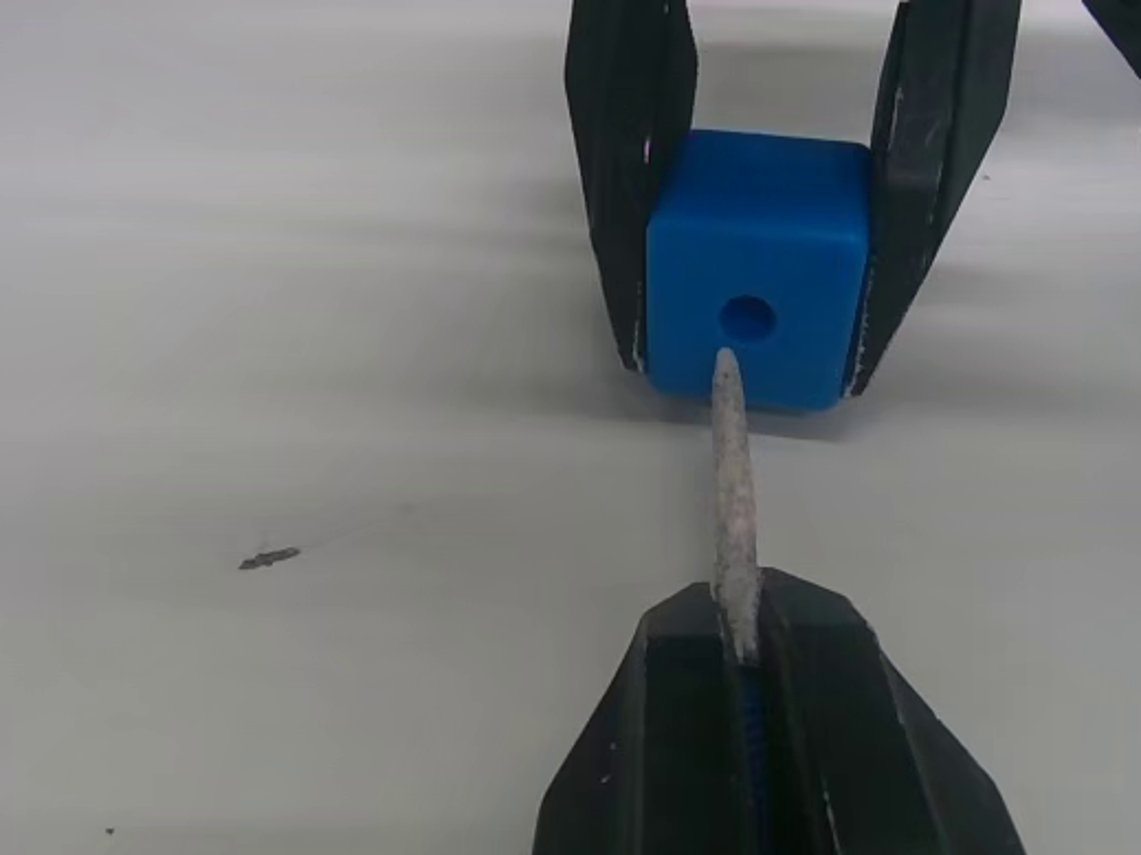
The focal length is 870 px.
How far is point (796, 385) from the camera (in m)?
0.125
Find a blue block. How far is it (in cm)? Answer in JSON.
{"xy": [759, 220], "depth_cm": 11.3}
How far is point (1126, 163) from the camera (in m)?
0.194
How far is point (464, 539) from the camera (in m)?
0.115
